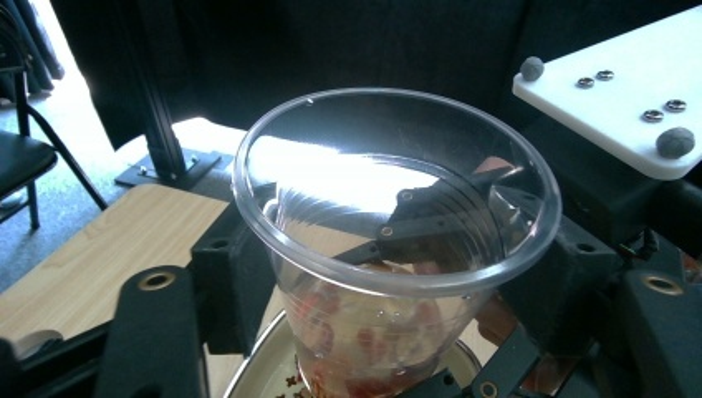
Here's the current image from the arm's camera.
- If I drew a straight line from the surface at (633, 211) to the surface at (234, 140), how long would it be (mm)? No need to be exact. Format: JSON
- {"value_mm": 1709}
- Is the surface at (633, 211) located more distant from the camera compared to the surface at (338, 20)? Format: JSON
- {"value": false}
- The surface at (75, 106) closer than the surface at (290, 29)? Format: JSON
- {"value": false}
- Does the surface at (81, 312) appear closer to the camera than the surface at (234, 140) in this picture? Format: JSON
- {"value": true}
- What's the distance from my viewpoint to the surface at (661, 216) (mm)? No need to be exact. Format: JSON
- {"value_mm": 104}
